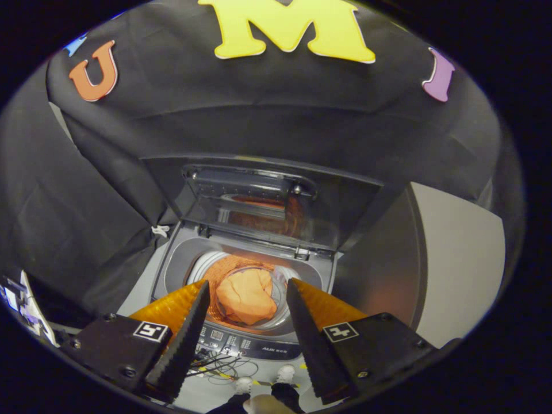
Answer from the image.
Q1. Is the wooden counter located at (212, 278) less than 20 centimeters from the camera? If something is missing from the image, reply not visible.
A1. not visible

